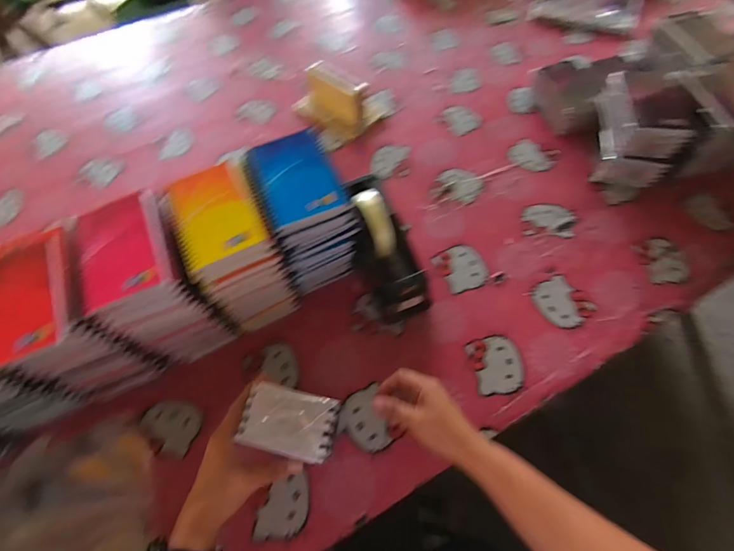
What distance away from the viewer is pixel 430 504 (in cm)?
107.5

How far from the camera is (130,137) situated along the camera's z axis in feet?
2.459

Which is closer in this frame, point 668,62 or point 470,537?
point 668,62

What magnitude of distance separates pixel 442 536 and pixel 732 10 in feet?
4.736

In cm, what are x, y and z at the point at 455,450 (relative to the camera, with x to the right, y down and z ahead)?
(8.9, 17.7, 37.6)

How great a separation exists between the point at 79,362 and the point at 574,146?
2.676 ft

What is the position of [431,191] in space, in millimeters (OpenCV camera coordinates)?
(112, -147, 649)

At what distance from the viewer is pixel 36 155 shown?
730 millimetres

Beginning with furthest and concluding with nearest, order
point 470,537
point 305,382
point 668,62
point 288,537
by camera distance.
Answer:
1. point 470,537
2. point 668,62
3. point 305,382
4. point 288,537

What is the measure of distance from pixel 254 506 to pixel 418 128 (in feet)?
2.211

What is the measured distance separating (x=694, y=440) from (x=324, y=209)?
1.512m

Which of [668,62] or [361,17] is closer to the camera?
[668,62]

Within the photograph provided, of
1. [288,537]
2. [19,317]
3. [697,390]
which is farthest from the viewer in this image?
[697,390]

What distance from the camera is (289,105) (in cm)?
78.1

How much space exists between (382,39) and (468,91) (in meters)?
0.281

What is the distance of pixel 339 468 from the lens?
0.455 metres

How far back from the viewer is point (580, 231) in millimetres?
591

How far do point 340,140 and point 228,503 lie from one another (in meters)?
0.605

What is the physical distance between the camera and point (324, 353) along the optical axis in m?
0.525

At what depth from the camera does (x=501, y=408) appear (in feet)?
1.570

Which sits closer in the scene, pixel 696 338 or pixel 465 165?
pixel 465 165

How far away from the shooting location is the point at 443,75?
799mm

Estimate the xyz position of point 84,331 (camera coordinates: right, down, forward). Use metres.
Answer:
(-0.291, 0.058, 0.384)
